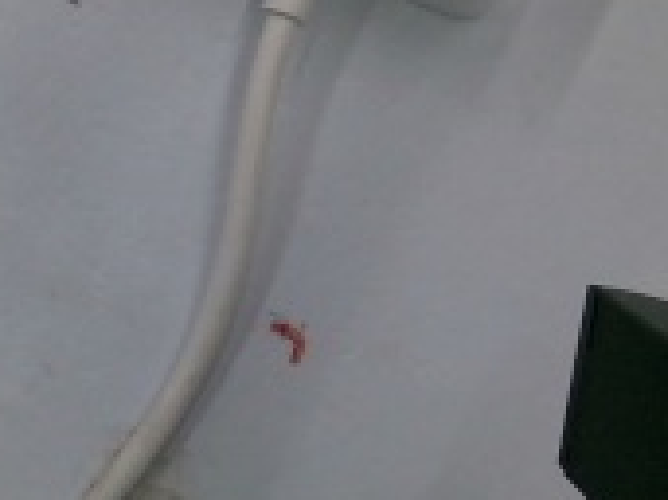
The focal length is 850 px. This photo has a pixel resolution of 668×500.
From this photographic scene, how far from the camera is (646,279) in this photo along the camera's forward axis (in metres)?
0.212

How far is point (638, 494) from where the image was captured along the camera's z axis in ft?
0.329

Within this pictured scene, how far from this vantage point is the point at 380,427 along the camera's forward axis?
0.205 metres

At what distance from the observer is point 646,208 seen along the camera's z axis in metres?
0.211

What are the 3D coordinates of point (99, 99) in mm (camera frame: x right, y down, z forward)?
(-55, -35, 195)

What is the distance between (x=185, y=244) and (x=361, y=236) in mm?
41

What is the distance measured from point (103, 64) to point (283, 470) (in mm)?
105

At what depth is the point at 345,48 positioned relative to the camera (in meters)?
0.202

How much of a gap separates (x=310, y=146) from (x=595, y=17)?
70 millimetres

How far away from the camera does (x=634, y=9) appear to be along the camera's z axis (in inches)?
8.25

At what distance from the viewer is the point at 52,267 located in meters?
0.195

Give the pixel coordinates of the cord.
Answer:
(224, 287)

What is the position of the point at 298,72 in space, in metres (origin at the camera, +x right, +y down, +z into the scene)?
(-0.009, -0.041, 0.201)

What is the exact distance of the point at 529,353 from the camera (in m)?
0.209
